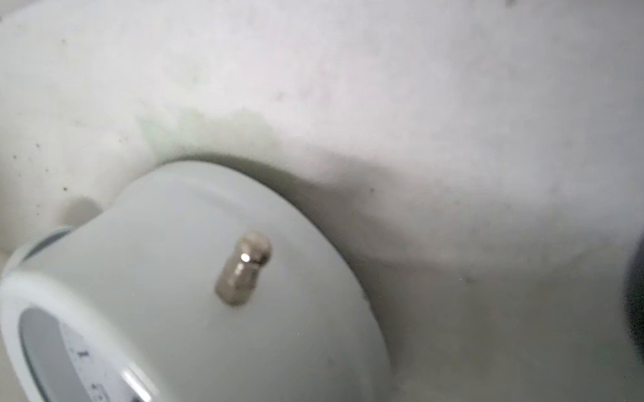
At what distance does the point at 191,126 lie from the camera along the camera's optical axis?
0.093 metres

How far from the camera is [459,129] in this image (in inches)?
2.94

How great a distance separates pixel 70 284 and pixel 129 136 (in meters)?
0.038

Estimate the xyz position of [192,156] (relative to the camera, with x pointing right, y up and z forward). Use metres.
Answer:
(-0.031, 0.010, 0.097)

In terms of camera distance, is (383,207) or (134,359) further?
(383,207)

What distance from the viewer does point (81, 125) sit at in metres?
0.103

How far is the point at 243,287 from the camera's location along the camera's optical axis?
0.263 ft

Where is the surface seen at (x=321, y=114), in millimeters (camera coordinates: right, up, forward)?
(-1, 15, 83)

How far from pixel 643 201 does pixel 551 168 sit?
0.013 metres

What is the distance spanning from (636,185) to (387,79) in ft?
0.127

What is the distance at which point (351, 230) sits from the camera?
97mm

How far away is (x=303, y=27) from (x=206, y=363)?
2.29 inches

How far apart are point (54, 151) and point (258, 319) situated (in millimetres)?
77

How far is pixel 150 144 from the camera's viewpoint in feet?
0.323

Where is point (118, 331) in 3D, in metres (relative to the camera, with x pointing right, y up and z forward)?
(-0.037, -0.022, 0.072)

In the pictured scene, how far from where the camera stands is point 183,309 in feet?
0.257

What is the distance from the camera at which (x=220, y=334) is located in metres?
0.079

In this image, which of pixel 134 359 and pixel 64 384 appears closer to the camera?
pixel 134 359

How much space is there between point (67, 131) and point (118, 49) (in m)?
0.032

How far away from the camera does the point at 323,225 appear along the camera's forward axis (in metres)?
0.098

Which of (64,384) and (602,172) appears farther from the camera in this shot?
(64,384)
